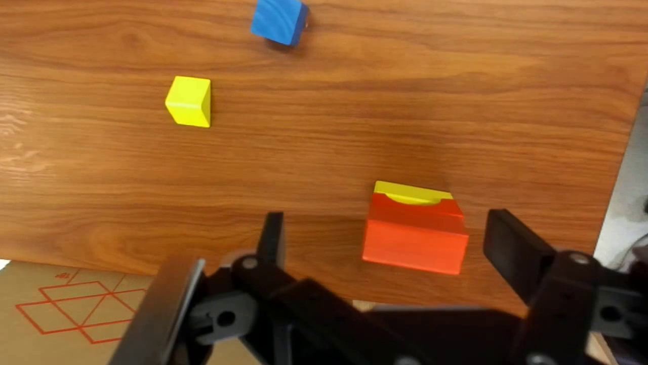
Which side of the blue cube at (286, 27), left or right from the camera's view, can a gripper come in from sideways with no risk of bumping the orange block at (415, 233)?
left
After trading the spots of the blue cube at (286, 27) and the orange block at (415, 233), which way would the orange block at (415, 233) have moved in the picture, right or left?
left
